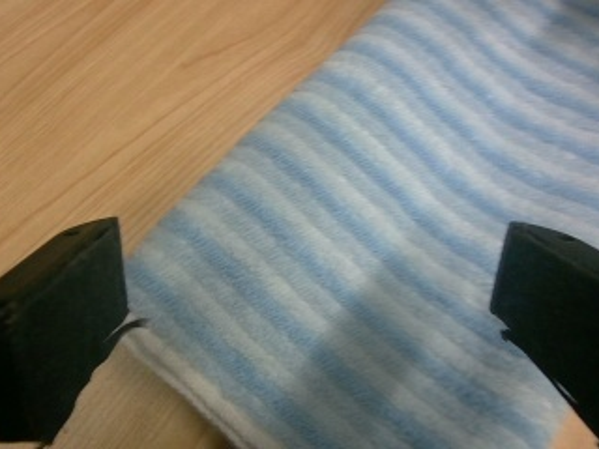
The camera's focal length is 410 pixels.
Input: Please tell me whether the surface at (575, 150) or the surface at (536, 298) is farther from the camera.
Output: the surface at (575, 150)
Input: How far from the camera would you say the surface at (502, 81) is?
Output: 17 cm
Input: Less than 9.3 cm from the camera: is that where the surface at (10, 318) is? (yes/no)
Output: yes
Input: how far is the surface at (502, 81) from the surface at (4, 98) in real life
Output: 21 cm
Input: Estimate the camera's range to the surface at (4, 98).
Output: 17 cm
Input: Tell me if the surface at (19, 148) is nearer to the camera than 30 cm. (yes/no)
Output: yes
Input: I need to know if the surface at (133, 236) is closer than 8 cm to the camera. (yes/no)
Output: no
